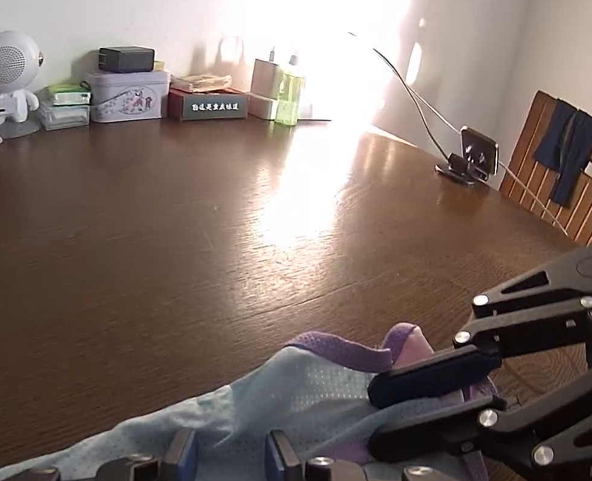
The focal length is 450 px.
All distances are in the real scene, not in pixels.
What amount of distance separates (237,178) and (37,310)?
9.64 inches

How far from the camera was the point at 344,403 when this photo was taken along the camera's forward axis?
176mm

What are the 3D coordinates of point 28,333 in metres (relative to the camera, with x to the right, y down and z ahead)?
(-0.131, 0.041, 0.191)

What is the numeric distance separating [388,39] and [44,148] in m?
0.715

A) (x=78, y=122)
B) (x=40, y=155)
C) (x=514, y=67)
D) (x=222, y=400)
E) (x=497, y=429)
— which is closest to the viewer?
(x=497, y=429)

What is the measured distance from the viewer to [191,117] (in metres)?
0.575

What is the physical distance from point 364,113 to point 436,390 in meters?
0.825

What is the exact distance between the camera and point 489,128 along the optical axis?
126.8 centimetres

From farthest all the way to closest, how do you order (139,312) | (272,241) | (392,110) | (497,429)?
(392,110) > (272,241) > (139,312) > (497,429)

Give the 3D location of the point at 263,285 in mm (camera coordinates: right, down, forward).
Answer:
(-19, 27, 269)

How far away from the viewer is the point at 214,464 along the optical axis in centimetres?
14.5

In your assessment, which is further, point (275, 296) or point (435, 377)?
point (275, 296)

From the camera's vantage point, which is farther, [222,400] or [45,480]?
[222,400]

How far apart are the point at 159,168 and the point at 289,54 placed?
12.30 inches

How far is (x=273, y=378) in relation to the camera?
6.73 inches

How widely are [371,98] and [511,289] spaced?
79.2cm

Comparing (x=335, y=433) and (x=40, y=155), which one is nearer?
(x=335, y=433)

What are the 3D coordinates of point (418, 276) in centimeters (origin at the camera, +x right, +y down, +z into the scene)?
(9.0, 2.4, 32.3)

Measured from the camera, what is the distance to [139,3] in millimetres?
551

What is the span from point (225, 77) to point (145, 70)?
0.127 metres

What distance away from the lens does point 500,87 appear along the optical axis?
120.6 centimetres

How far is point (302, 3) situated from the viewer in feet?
2.334

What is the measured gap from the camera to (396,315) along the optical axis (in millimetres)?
271
